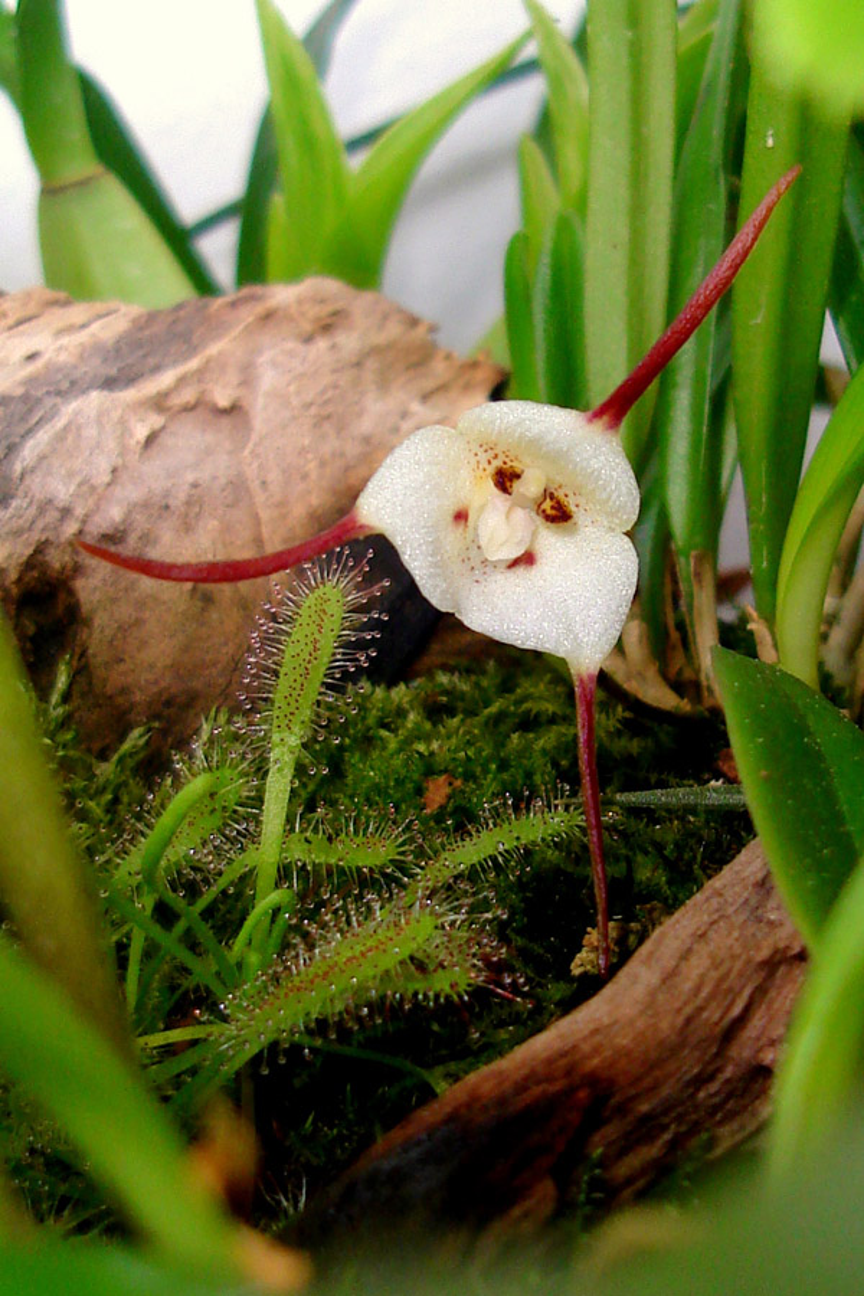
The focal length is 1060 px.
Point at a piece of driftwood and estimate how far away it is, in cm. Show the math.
Pixel: (599, 1080)
Edge pixels: (318, 1240), (802, 946)
Span in the image = sqrt((802 - 318)**2 + (1240 - 946)**2) = 566 px
True span ~ 4.5 cm
Distance from the camera = focal length * true span / span in the image = 1060 * 4.5 / 566 = 8.4 cm
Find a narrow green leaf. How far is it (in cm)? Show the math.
Pixel: (779, 308)
Edge pixels: (762, 615), (792, 97)
Span in the image = sqrt((792 - 762)**2 + (615 - 97)**2) = 519 px
True span ~ 5.6 cm
Distance from the camera = focal length * true span / span in the image = 1060 * 5.6 / 519 = 11.4 cm
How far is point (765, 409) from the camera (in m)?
0.118
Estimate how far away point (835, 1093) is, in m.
0.059
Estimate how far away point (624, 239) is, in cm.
12.0
